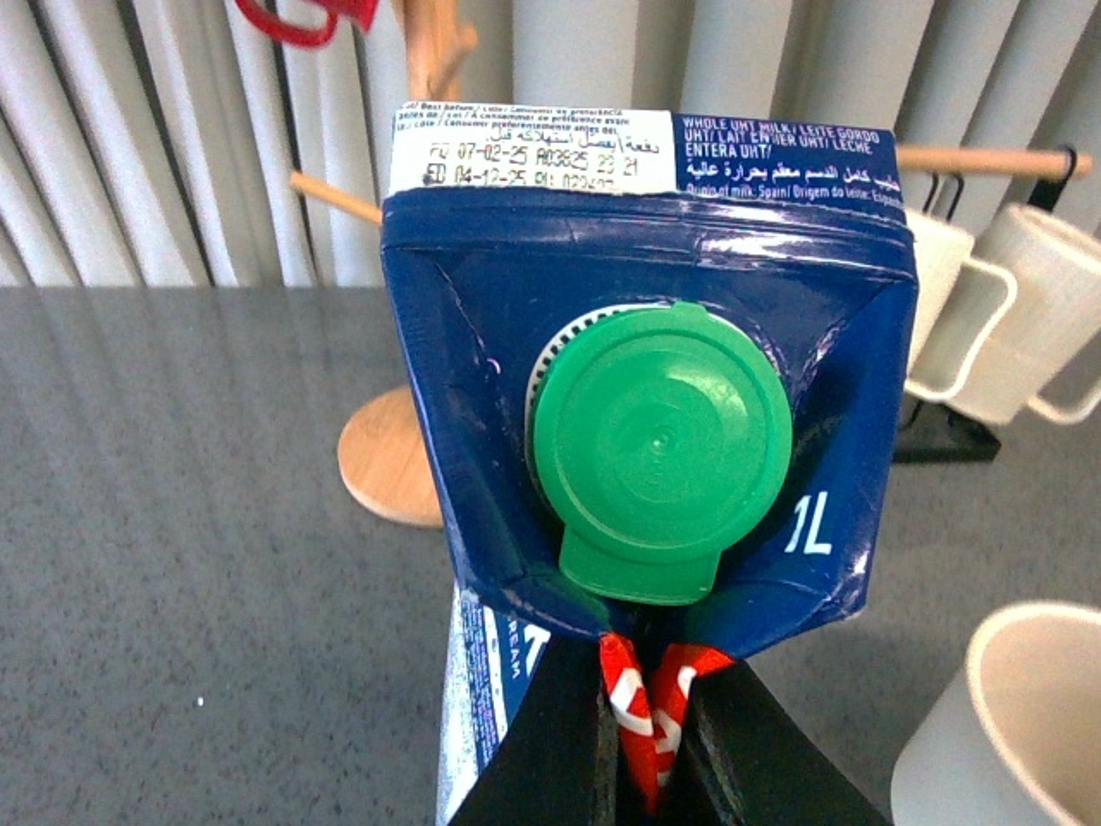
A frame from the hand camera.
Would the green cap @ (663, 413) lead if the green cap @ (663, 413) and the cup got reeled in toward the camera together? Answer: yes
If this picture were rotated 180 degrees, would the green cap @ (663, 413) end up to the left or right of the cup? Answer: right
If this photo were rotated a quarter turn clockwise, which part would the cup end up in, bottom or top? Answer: bottom
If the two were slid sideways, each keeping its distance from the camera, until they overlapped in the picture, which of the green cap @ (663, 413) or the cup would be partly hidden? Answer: the cup
